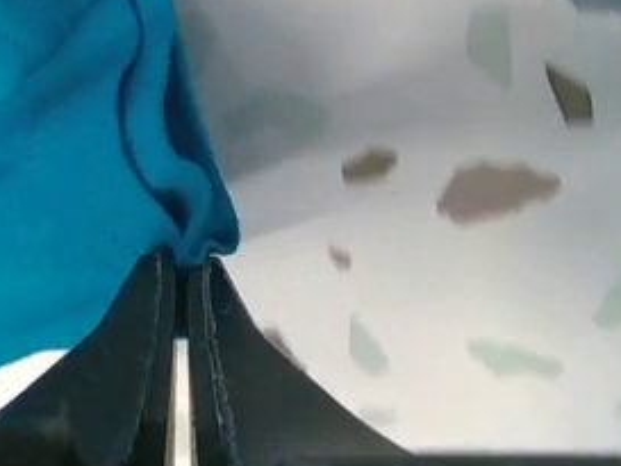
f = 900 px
quick q: the surface at (121, 453) farther from cam than the surface at (94, 17)? Return a boolean.
False

Which is nearer in depth, the surface at (199, 308) or the surface at (567, 378)? Tell me briefly.
The surface at (199, 308), I think.

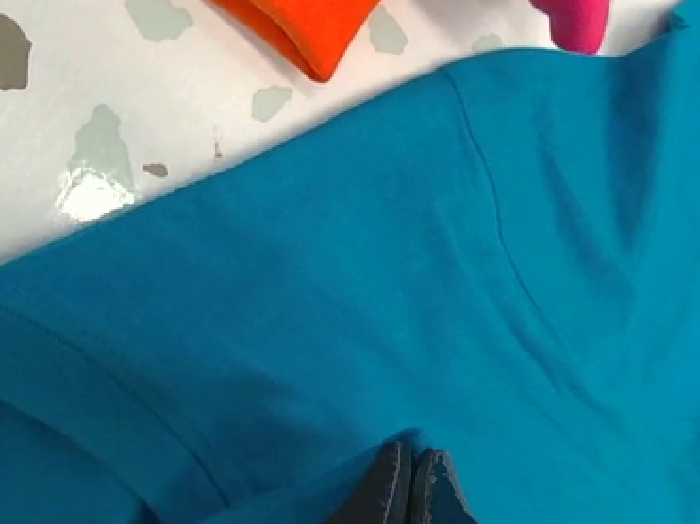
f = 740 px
quick q: the surface at (634, 266) farther from cam than the surface at (125, 215)? Return a boolean.
True

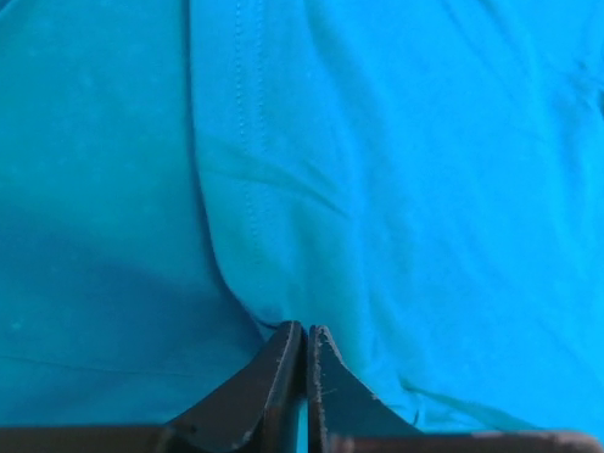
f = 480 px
quick q: the surface at (62, 72) farther from cam than the surface at (347, 42)? Return a boolean.
False

